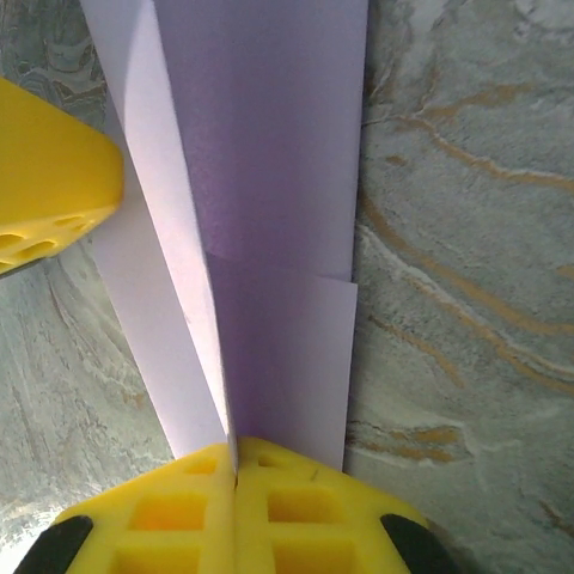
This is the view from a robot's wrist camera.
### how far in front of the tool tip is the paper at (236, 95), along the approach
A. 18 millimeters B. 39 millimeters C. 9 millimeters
B

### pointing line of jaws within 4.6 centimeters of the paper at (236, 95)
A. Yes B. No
B

